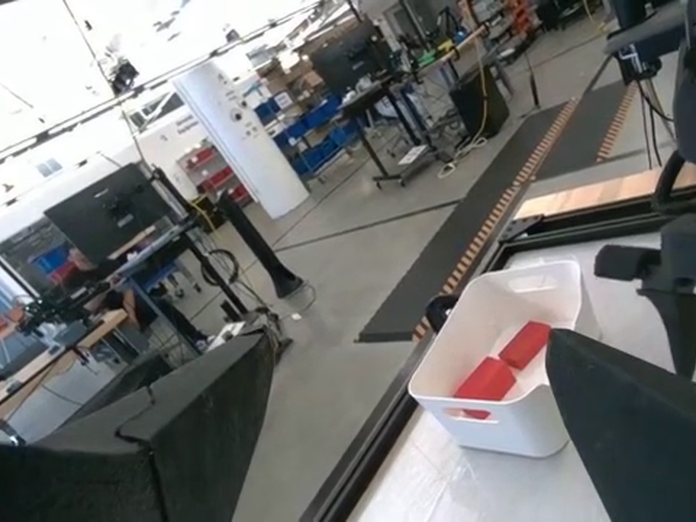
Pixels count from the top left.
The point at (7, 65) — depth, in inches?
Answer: 165.1 in
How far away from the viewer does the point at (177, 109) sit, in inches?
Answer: 213.0 in
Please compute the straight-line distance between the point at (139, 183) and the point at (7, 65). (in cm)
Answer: 224.9 cm
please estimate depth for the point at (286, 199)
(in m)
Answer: 5.770 m
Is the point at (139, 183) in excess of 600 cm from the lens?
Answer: no
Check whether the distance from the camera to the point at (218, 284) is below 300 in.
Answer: yes
